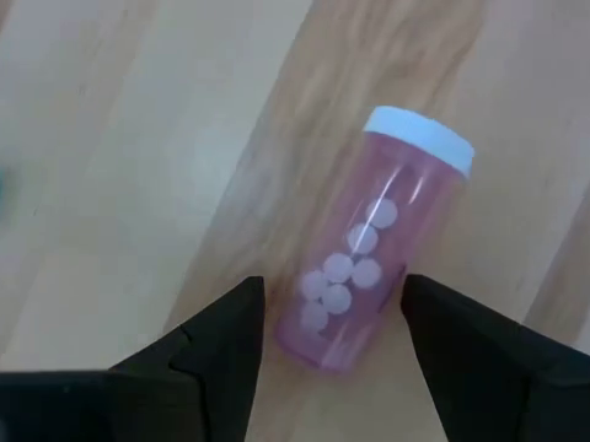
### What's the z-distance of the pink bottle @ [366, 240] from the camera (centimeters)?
Roughly 9.1 centimeters from the viewpoint.

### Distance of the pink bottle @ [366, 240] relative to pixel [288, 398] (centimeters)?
Looks like 5.3 centimeters.

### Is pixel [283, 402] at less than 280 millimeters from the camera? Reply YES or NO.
YES

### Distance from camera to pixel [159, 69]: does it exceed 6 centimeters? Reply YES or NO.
YES

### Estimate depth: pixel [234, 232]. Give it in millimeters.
113 millimeters, roughly.

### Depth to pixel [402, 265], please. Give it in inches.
It's roughly 3.9 inches from the lens.

